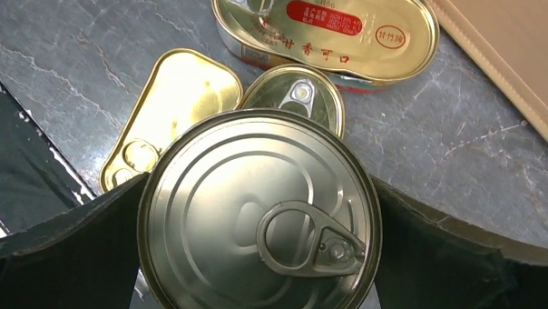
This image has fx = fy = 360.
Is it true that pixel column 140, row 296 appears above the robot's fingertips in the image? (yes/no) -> no
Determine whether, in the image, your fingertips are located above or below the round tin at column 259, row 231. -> above
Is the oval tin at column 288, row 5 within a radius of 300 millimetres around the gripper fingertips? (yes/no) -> yes
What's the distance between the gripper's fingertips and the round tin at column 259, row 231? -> 0.045 metres
